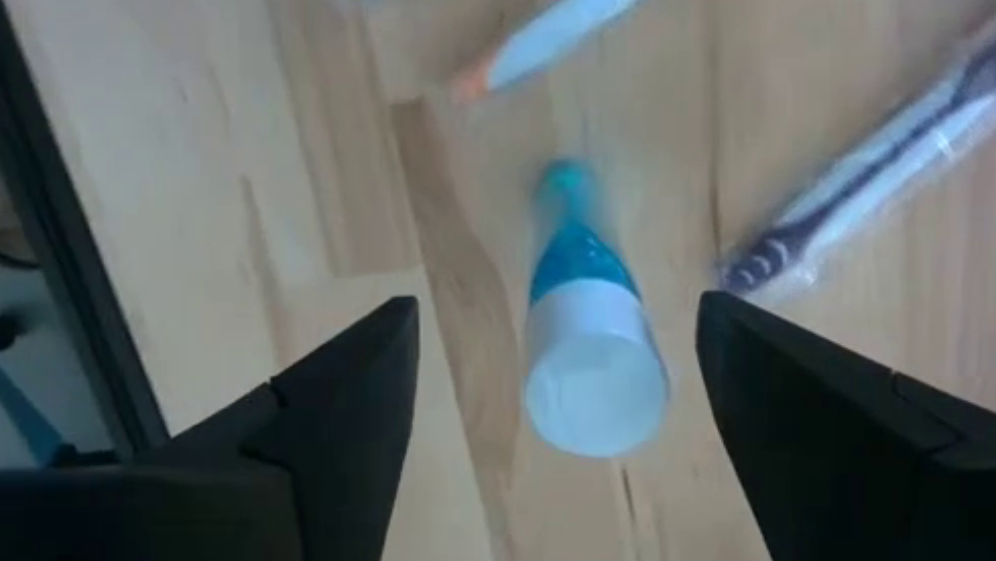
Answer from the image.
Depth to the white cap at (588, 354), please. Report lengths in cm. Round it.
Around 9 cm.

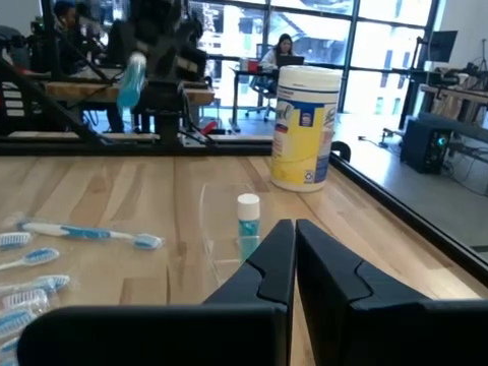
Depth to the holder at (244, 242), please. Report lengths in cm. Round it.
Around 35 cm.

